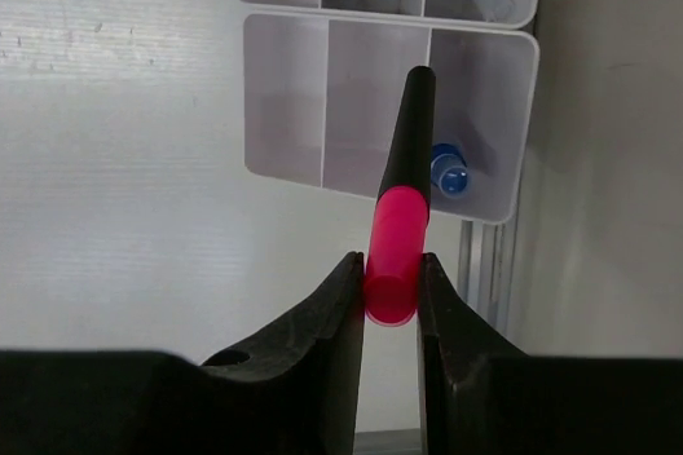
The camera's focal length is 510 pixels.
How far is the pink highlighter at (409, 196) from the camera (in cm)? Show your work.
Actual size ≈ 1.5 cm
Edge pixels: (379, 192), (429, 199)
Size in pixels = √((429 − 379)² + (199 − 192)²) = 50 px
Distance = focal length × actual size ÷ size in pixels = 510 × 1.5 ÷ 50 = 15.3 cm
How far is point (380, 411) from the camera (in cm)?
45.8
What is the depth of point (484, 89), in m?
0.297
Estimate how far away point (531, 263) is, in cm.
39.0
